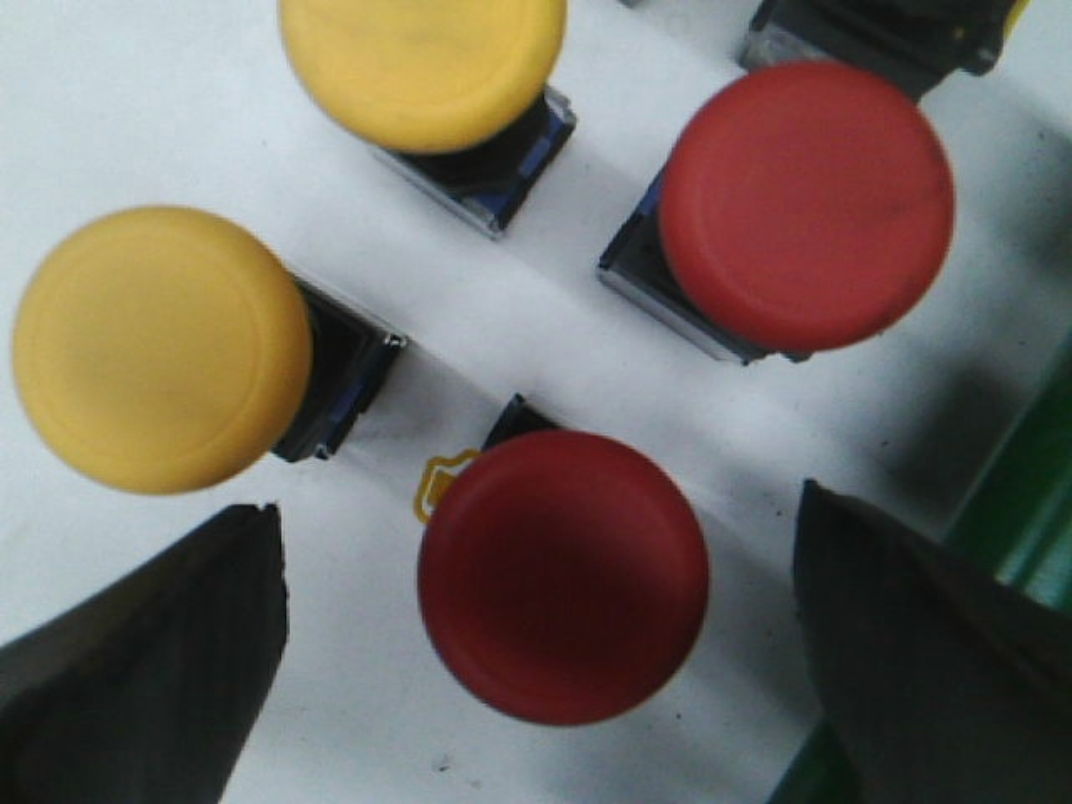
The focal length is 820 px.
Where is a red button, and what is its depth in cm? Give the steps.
Pixel: (561, 577)
Endpoints: (563, 429), (563, 726)
Span in pixels = 726 - 429 = 297 px
Real span: about 3.8 cm
Distance = focal length * real span / span in pixels = 820 * 3.8 / 297 = 10.5 cm
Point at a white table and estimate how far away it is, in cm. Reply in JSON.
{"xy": [118, 118], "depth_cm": 18.2}
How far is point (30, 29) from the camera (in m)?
0.182
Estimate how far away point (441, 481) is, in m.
0.181
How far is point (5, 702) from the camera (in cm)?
6.2
